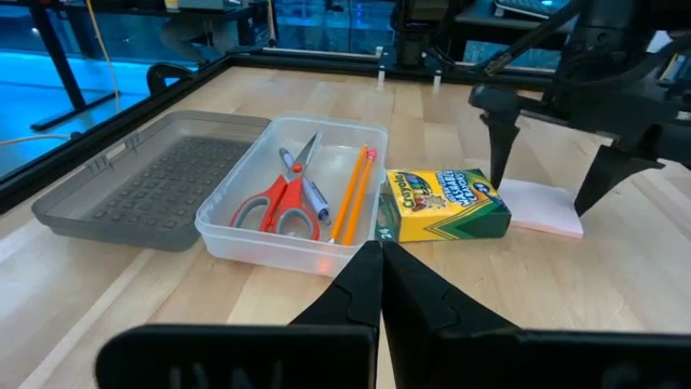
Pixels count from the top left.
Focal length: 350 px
The distance between the camera and the blue pen comes out to thirty-one centimetres.
Relative to the camera, the crayon box sits at a depth of thirty centimetres.
